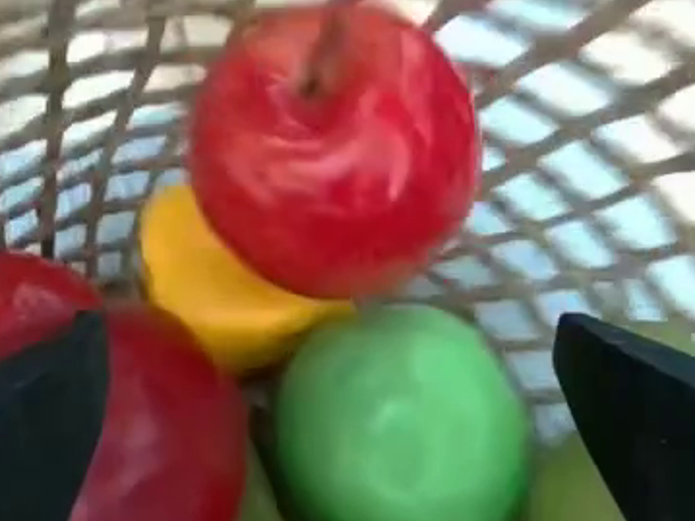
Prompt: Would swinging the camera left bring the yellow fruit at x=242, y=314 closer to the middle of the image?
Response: yes

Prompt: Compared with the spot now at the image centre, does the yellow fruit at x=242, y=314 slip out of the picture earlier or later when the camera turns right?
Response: earlier

